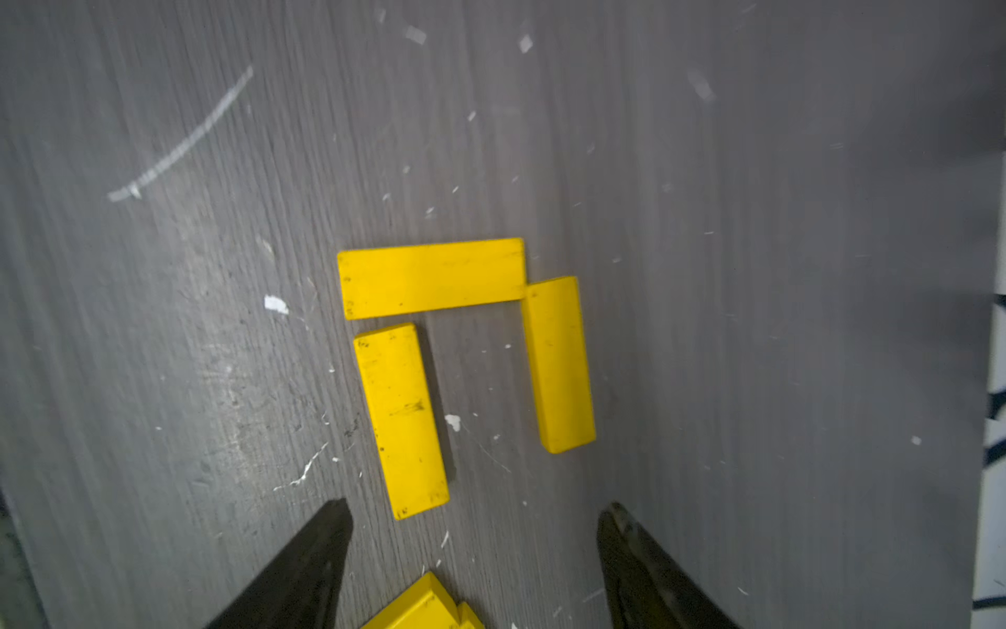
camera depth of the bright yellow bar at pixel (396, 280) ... 15 centimetres
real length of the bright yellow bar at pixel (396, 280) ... 8 centimetres
